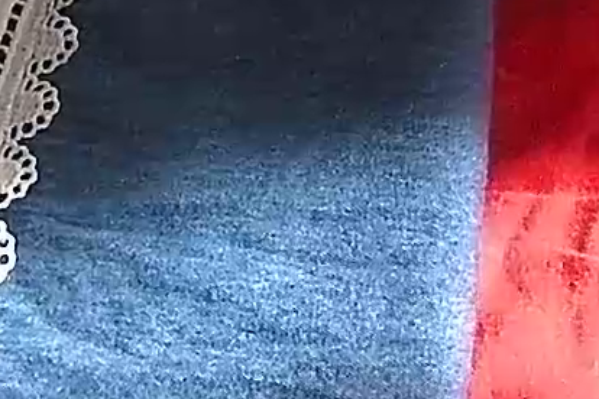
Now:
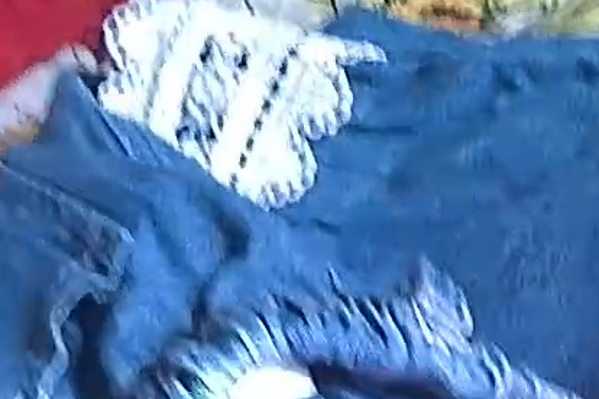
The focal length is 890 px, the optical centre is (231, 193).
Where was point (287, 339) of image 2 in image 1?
moved
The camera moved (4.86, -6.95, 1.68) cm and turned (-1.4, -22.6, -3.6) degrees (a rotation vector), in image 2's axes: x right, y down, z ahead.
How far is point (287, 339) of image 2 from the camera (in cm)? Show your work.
In image 1: it moved, so can't triangulate
Depth ≈ 12.6 cm
